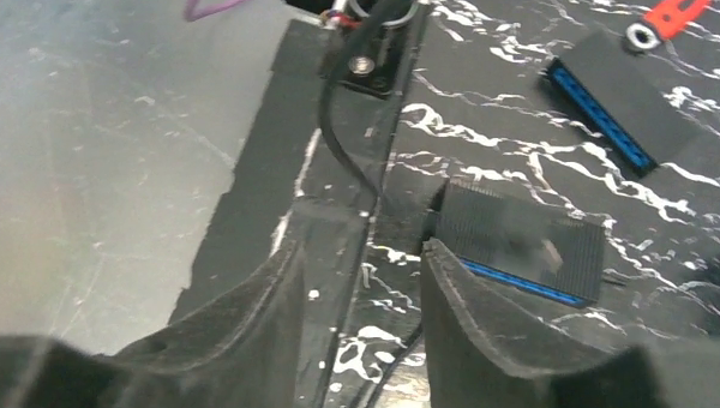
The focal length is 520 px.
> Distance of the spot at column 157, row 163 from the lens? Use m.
It's 0.422 meters away.
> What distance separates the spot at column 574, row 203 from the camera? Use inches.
Approximately 18.2 inches.
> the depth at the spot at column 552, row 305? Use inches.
16.8 inches from the camera.
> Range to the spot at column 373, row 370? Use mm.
I'd say 389 millimeters.
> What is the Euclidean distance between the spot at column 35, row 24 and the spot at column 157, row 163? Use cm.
Approximately 17.9 centimeters.
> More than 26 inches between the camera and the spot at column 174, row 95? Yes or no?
No
